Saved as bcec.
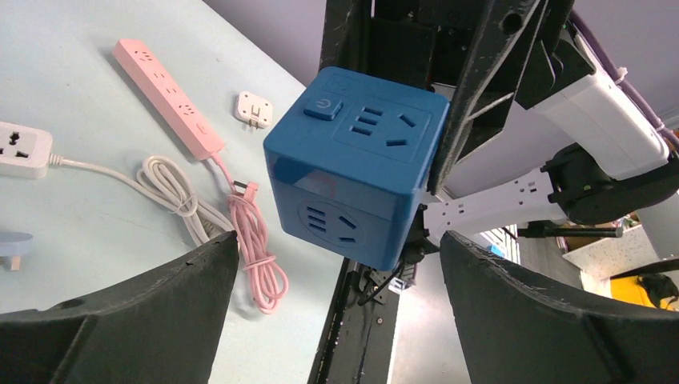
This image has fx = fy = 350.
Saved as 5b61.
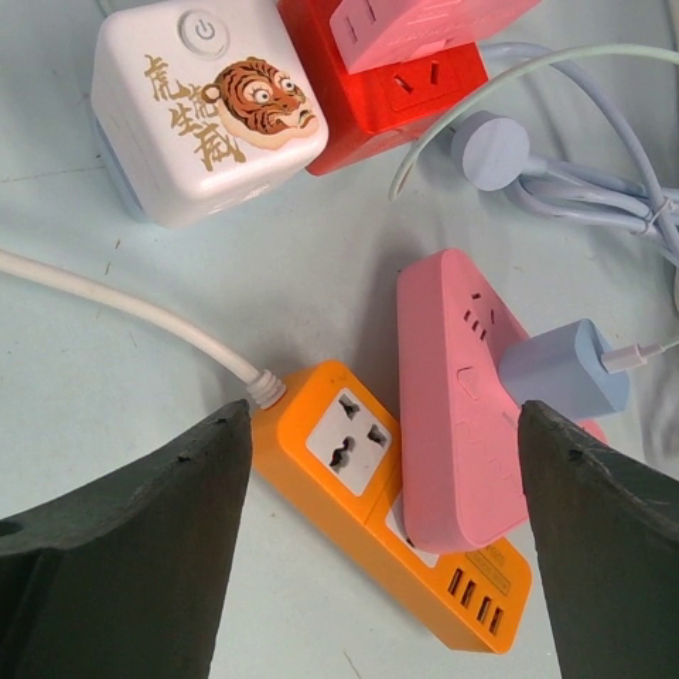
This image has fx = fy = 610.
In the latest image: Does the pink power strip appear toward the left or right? Right
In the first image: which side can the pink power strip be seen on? Left
